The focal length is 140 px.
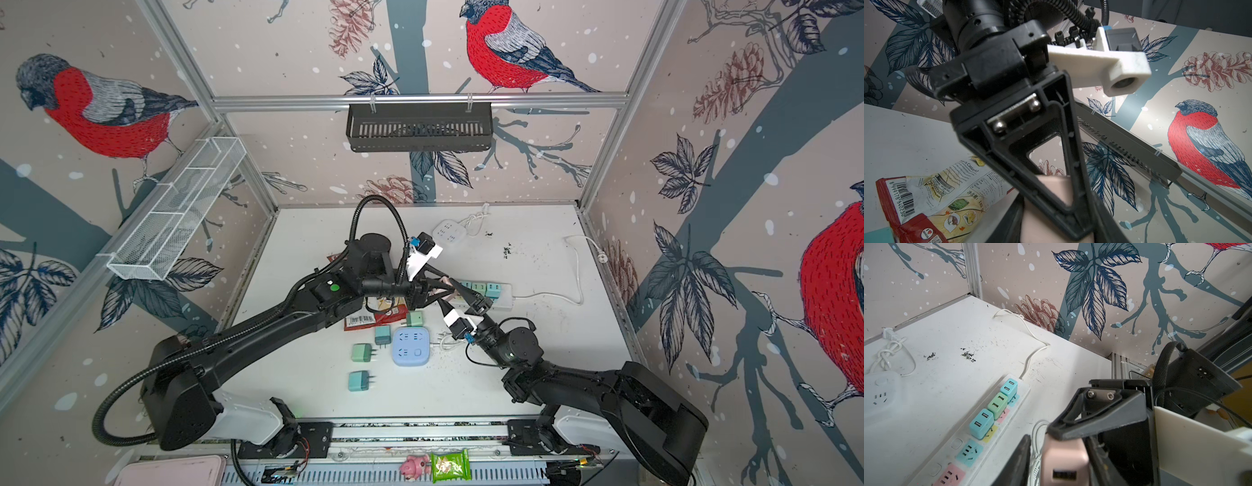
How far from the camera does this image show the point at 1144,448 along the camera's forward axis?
113 mm

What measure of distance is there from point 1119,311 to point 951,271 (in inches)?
26.82

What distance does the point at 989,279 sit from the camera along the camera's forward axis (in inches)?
24.67

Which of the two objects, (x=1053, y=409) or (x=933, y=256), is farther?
(x=933, y=256)

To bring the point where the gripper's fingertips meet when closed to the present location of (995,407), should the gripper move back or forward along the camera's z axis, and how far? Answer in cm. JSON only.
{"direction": "forward", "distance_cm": 18.7}

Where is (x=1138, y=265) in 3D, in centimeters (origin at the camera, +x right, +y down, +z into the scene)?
(25.4, -27.9, 42.4)

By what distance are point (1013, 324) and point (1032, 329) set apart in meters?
0.082

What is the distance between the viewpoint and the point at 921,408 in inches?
12.11

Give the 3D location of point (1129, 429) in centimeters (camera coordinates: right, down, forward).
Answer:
(6.5, 5.7, 12.3)

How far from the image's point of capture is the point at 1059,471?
0.071 meters

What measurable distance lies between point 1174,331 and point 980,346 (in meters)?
0.714

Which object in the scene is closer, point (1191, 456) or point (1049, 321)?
point (1191, 456)

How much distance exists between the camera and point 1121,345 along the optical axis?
625mm

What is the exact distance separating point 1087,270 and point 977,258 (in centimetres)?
46.9

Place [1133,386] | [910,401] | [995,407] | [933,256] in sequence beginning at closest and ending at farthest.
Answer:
[1133,386] → [995,407] → [910,401] → [933,256]

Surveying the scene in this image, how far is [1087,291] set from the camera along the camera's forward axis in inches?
20.36

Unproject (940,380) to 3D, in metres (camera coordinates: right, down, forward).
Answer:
(-0.305, 0.046, 0.357)

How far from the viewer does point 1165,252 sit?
0.390m

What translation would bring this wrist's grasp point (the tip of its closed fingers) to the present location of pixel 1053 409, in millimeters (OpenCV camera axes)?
(-9, 80, 301)

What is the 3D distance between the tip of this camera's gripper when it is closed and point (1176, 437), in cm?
9.7

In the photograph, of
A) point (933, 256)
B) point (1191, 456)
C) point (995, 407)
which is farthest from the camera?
point (933, 256)

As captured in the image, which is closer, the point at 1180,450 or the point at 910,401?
the point at 1180,450

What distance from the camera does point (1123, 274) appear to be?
1.476 ft

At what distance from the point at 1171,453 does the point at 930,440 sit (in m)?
0.399

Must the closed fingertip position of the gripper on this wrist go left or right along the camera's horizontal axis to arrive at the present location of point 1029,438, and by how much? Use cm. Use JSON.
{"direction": "left", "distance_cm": 1.7}

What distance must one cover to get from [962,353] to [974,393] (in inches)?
5.73

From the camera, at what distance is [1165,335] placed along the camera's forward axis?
0.538 m
